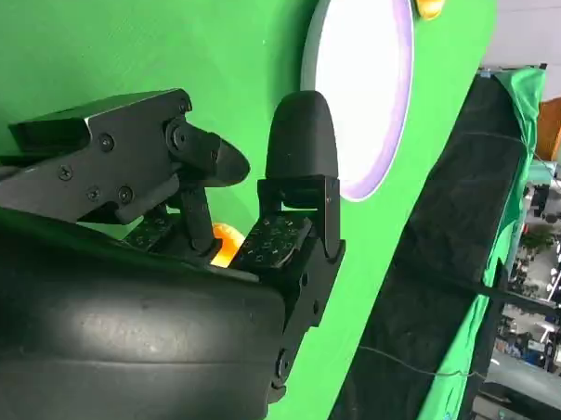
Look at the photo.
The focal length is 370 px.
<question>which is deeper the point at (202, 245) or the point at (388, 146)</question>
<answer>The point at (388, 146) is further away.</answer>
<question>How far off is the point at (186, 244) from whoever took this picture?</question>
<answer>About 0.131 m from the camera.</answer>
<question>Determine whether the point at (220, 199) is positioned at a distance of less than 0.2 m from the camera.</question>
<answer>No</answer>
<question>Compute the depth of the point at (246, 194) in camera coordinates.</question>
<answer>Approximately 0.278 m.</answer>
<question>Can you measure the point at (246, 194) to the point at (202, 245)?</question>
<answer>0.142 m or so.</answer>
